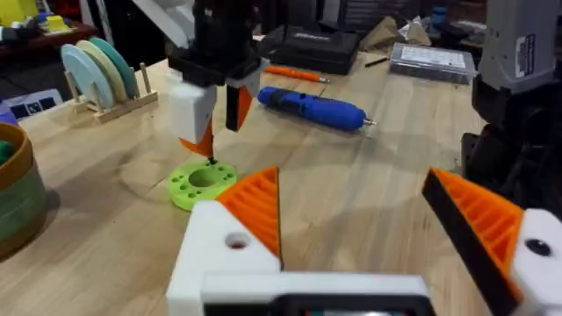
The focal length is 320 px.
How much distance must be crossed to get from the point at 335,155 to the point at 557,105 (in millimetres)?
266

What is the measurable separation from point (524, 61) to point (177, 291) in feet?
1.25

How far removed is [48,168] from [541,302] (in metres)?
0.53

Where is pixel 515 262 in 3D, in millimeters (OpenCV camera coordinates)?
(81, 35, 109)

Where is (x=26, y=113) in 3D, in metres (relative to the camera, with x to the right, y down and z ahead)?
(-1.046, -0.198, 1.328)

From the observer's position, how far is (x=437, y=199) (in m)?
0.16

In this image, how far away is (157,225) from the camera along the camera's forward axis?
36.9cm

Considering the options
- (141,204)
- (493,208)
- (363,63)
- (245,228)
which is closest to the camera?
(493,208)

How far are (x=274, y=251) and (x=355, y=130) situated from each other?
44.0 centimetres

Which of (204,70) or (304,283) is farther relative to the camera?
(204,70)

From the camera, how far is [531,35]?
31.1cm

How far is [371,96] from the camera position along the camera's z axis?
684 millimetres

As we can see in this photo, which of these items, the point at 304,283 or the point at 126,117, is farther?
the point at 126,117

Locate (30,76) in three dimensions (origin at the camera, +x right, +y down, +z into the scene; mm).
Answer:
(-1094, -372, 1409)

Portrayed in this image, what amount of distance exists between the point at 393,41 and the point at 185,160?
0.88 m

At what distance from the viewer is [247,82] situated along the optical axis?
0.34 metres

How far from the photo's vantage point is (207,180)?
1.401 ft

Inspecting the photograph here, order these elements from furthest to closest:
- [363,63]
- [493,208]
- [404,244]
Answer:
[363,63]
[404,244]
[493,208]

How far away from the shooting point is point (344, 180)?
0.45 metres

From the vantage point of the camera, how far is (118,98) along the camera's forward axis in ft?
1.84

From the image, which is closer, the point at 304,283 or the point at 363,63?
the point at 304,283

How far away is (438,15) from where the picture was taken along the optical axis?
155.5 centimetres

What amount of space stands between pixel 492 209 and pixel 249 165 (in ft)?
1.18
